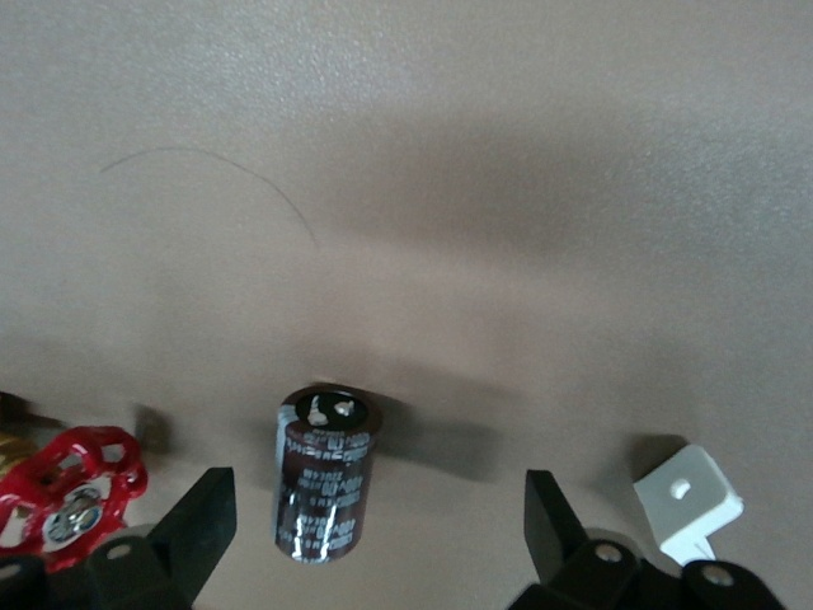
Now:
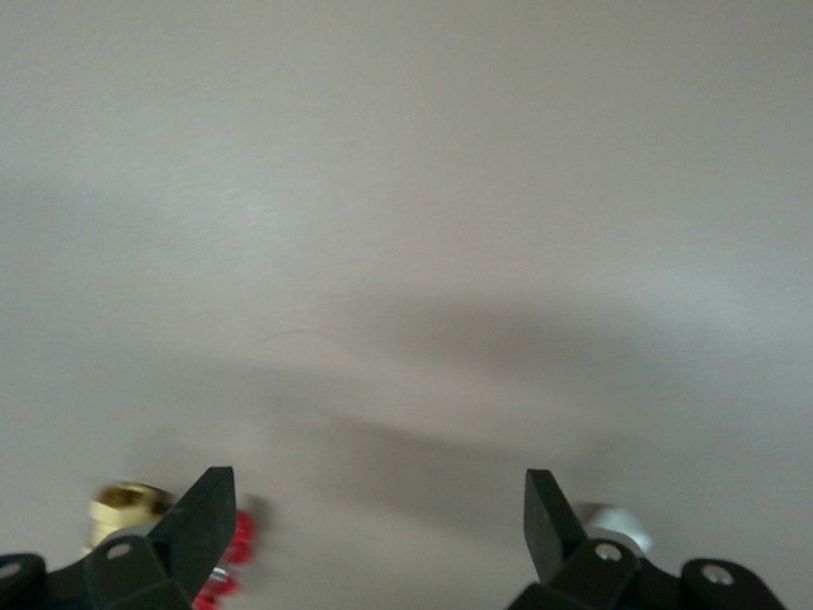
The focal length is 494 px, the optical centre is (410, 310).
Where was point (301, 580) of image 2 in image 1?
hidden
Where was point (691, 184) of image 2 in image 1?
out of view
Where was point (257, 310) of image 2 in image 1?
[86, 110]
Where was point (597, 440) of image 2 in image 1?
[675, 339]
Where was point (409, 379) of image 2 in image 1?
[356, 232]
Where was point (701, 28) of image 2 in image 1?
out of view
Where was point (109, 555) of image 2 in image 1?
on the gripper
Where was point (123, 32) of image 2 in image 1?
out of view
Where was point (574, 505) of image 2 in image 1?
[623, 435]
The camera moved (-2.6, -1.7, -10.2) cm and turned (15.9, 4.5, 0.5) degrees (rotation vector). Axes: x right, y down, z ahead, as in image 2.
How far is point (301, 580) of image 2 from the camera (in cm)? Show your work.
Same point in image 1: hidden, so can't triangulate
Depth ≈ 24.8 cm
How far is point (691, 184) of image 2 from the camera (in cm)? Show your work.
Same point in image 1: out of view, so can't triangulate
Depth ≈ 23.5 cm
